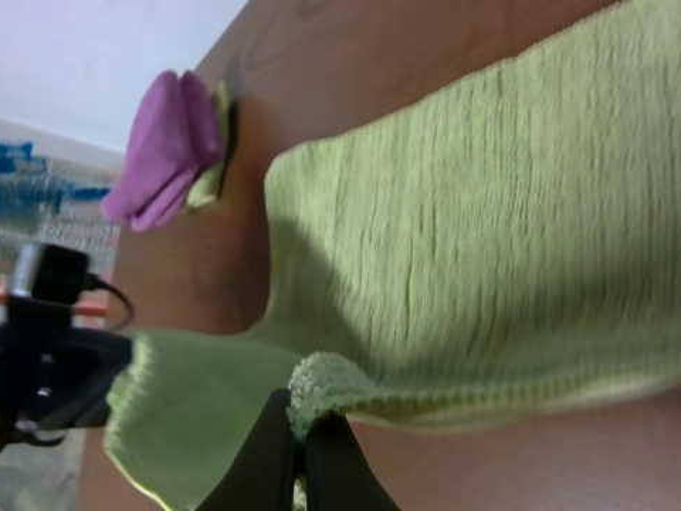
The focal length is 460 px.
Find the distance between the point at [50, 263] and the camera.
~0.311m
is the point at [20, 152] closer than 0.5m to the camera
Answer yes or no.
No
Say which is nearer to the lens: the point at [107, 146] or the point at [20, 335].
The point at [20, 335]
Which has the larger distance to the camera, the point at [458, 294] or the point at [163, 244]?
The point at [163, 244]
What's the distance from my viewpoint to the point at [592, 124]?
~0.196m
